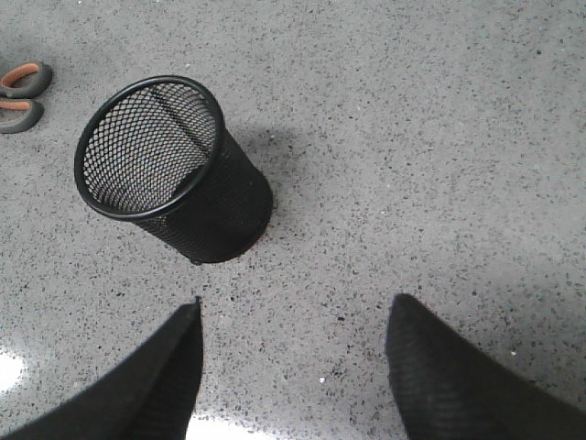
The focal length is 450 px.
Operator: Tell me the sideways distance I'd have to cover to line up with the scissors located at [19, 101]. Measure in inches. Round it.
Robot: left by 10 inches
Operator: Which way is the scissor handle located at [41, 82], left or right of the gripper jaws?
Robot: left
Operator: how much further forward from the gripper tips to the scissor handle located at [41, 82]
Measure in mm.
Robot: about 345 millimetres
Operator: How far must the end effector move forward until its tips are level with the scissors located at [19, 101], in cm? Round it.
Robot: about 33 centimetres
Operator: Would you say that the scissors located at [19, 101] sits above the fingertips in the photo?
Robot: yes
